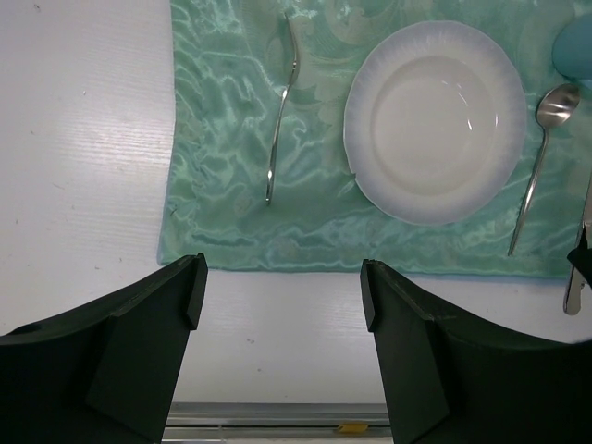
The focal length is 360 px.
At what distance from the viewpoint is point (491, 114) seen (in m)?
0.398

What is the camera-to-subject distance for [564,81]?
0.427 metres

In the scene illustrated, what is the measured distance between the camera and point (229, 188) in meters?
0.387

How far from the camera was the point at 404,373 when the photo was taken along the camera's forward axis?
9.9 cm

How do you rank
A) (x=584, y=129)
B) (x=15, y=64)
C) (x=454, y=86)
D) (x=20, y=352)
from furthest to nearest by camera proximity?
(x=584, y=129), (x=454, y=86), (x=15, y=64), (x=20, y=352)

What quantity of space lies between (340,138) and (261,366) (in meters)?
0.285

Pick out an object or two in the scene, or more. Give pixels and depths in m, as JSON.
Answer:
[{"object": "fork", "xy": [281, 111], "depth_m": 0.381}, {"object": "spoon", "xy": [540, 157], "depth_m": 0.440}]

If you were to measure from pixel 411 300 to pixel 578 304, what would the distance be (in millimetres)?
440

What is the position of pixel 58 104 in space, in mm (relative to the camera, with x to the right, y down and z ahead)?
(-234, -120, 354)

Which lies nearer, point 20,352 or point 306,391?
point 20,352

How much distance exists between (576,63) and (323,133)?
293 millimetres

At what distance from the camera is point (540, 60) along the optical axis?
419 millimetres

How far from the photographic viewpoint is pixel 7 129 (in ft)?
1.153

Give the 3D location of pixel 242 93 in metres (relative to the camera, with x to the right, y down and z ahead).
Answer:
(-0.055, -0.135, 0.373)

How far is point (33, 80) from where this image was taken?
0.347 meters

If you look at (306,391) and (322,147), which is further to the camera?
(306,391)

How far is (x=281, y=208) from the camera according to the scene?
0.399 metres

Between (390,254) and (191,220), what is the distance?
0.231 m
